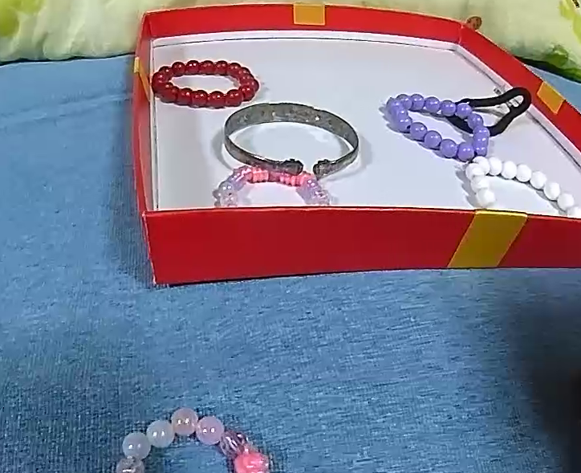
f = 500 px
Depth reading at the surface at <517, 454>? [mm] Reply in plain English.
Around 133 millimetres.
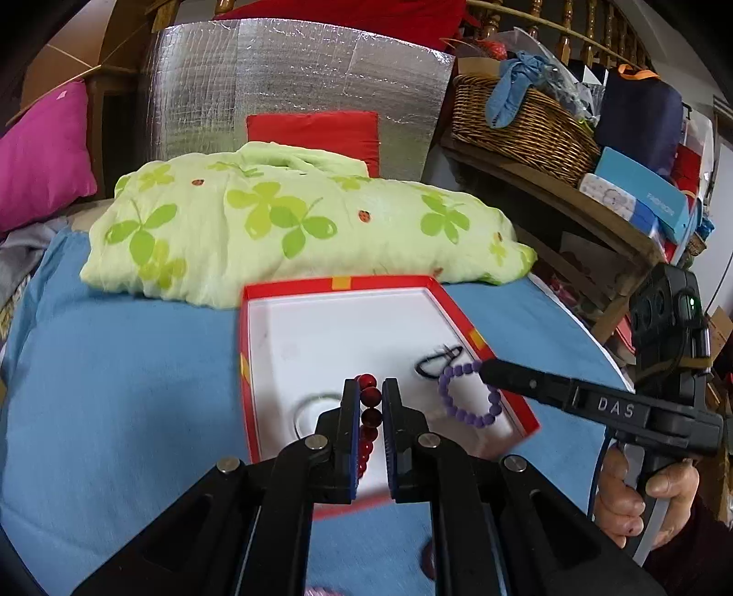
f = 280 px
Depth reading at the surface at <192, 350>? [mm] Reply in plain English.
Around 267 millimetres.
